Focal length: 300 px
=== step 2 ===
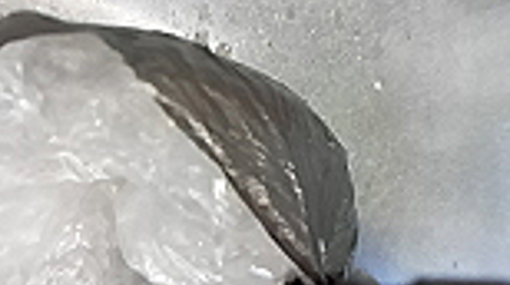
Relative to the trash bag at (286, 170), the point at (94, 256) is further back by 7 cm.
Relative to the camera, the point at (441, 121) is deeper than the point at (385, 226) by 14 cm.
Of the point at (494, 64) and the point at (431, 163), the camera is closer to the point at (431, 163).
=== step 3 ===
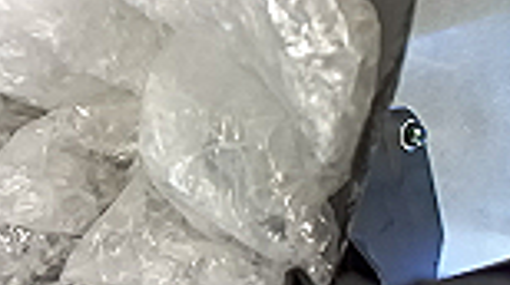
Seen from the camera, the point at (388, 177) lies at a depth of 52 cm.
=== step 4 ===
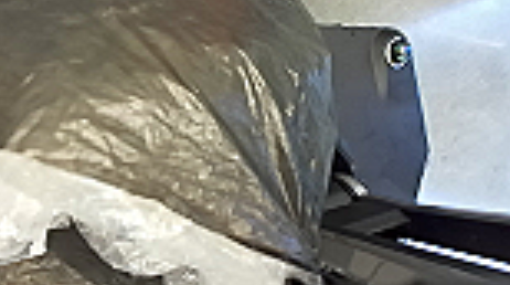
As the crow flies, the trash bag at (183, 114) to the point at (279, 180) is 5 cm.
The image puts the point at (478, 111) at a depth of 114 cm.
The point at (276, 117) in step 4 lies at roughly 14 cm from the camera.
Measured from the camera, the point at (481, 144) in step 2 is 98 cm away.
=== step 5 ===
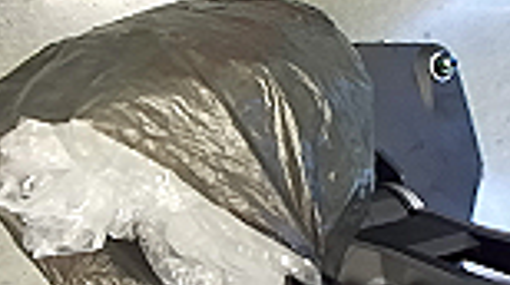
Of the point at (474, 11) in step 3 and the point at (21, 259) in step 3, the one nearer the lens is the point at (21, 259) in step 3.
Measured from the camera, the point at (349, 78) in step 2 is 64 cm away.
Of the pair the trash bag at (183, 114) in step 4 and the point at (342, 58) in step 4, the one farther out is the point at (342, 58) in step 4.
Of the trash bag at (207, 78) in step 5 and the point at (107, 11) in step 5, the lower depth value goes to the trash bag at (207, 78) in step 5.
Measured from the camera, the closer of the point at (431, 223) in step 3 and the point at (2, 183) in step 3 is the point at (2, 183) in step 3.
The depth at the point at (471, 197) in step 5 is 55 cm.
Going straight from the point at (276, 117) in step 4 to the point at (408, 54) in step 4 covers 53 cm.
